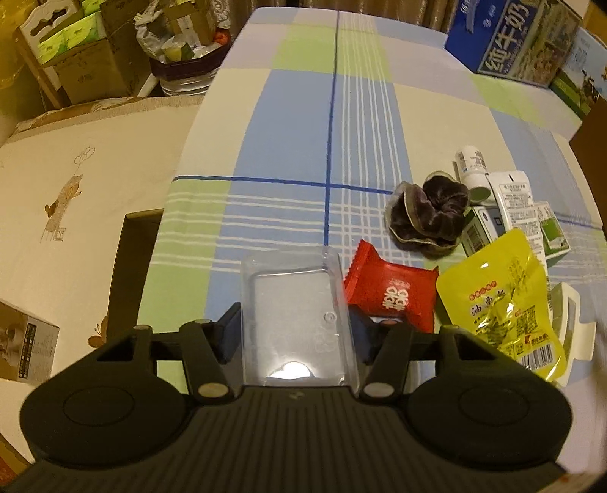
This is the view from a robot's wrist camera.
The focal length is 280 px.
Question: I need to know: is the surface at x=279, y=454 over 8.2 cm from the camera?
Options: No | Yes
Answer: No

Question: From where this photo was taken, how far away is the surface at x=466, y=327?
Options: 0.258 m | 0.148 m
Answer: 0.148 m

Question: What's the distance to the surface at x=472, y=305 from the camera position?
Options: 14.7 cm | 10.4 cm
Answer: 14.7 cm

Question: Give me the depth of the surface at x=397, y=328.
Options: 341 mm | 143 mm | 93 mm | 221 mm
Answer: 93 mm

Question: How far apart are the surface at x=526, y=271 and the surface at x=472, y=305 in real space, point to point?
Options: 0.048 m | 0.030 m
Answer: 0.048 m

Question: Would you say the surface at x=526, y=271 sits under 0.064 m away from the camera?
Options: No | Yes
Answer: No

